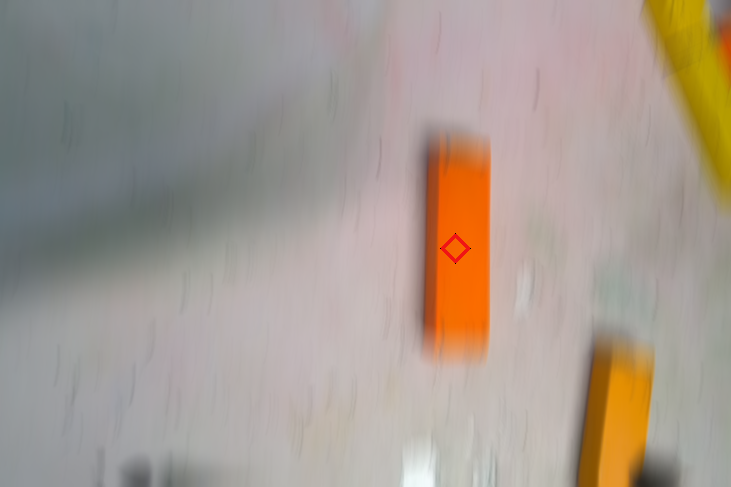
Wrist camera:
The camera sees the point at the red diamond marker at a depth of 8.9 in.
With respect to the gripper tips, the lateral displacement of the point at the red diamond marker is 1.2 in right.
